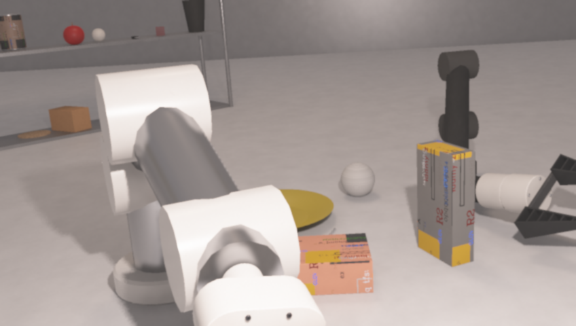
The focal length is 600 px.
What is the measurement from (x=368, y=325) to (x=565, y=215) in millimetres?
325

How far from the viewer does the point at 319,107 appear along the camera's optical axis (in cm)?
212.3

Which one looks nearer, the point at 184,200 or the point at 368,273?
the point at 184,200

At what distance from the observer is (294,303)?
0.488m

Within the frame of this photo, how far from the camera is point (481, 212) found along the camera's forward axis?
3.442 ft

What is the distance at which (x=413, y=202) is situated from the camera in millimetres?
1126

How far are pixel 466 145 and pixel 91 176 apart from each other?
2.882ft

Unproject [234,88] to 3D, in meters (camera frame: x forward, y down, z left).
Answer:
(2.722, -0.337, 0.245)

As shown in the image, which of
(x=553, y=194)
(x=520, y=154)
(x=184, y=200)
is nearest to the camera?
(x=184, y=200)

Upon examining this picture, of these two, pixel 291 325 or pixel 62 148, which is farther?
pixel 62 148

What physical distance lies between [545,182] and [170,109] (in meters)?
0.568

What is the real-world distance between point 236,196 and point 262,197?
0.088 feet

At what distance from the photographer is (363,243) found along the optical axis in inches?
33.11

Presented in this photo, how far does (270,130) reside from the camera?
71.68 inches

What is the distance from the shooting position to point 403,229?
100.2 cm

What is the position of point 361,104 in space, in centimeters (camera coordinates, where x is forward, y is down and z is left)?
(213.2, -20.8, -25.9)

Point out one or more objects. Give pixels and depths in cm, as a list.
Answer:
- box [335,264]: 78.9 cm

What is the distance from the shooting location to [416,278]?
829 millimetres
